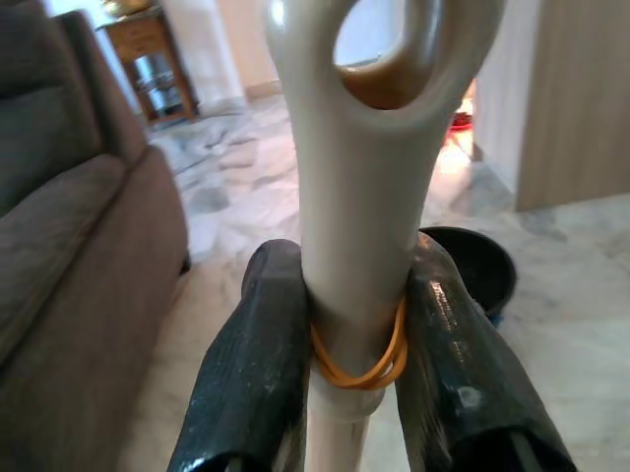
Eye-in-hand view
Query: More than 0.05 meters between the camera and the broom handle at (354, 226)? Reply YES or NO.
Result: YES
Query: Find the depth of the spot at (542, 123). Answer in a sentence.
Result: Measured from the camera, the spot at (542, 123) is 1.142 meters away.
Query: Which one is farther, camera-wise: the spot at (113, 368) or the spot at (414, 206)? Answer in a sentence.
Result: Of the spot at (113, 368) and the spot at (414, 206), the more distant from the viewpoint is the spot at (113, 368).
